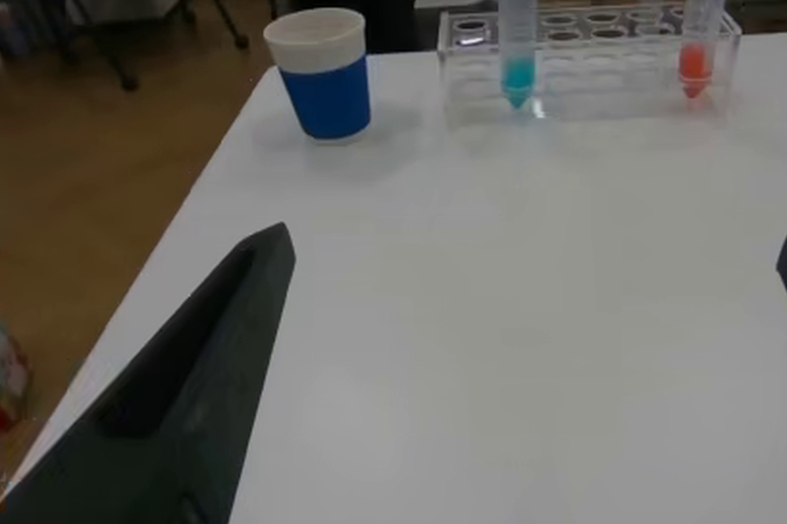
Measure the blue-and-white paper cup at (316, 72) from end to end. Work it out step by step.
Physical size ≈ 10.3 cm
Edge pixels: (313, 10), (321, 139)
Size in the image = √((321 − 313)² + (139 − 10)²) = 129 px
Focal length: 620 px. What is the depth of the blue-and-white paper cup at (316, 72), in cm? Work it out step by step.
Depth = focal length × physical size / size in the image = 620 × 10.3 / 129 = 49.5 cm
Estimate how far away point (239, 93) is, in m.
2.275
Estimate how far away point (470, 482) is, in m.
0.290
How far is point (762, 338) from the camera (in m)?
0.344
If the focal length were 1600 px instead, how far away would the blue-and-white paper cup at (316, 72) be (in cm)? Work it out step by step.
Depth = focal length × physical size / size in the image = 1600 × 10.3 / 129 = 127.8 cm
